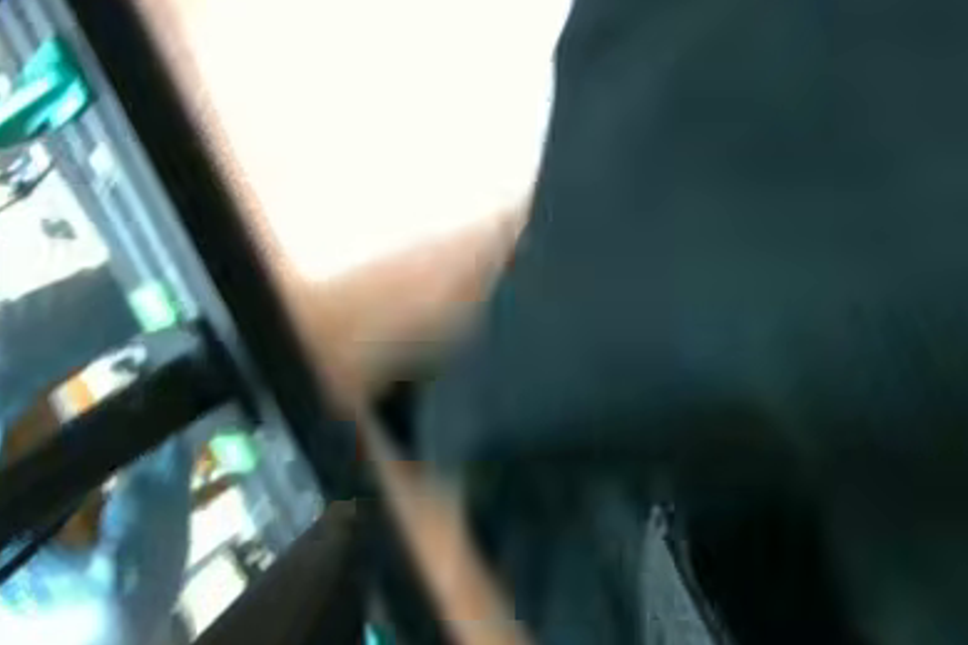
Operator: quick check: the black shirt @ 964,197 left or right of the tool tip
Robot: right
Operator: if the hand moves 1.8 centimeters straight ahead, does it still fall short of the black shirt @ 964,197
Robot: yep
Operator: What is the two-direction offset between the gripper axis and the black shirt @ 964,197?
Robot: 6.2 centimeters right and 3.4 centimeters up
